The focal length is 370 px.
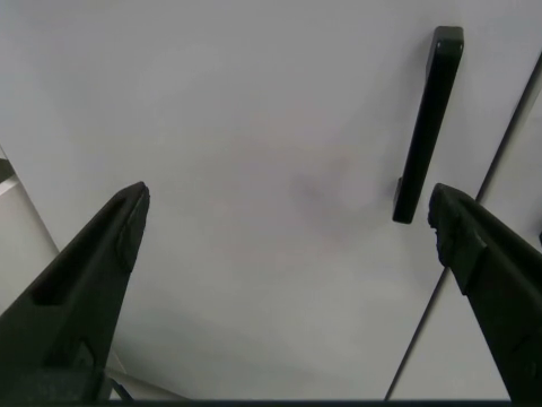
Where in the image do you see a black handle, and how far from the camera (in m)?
(428, 124), 0.174 m

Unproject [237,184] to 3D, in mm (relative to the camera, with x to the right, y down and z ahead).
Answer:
(-24, -13, 259)

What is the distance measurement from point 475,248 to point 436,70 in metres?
0.096

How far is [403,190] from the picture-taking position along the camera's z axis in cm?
19.9

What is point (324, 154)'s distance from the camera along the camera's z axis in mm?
221

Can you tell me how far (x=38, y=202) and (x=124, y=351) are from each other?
25.9 centimetres

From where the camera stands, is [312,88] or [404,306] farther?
[404,306]

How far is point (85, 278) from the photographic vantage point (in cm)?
7.9

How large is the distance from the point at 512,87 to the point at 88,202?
329 mm

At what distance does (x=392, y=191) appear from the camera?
22.1 cm

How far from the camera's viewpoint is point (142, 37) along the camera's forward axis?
214 mm

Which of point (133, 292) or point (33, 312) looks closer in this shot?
point (33, 312)

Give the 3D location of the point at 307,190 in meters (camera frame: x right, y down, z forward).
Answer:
(0.024, -0.008, 0.241)

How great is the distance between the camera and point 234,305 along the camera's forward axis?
351 millimetres

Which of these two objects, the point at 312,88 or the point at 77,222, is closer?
the point at 312,88

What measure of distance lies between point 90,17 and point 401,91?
0.603ft

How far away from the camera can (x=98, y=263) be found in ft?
0.276

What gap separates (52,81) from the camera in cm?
25.9
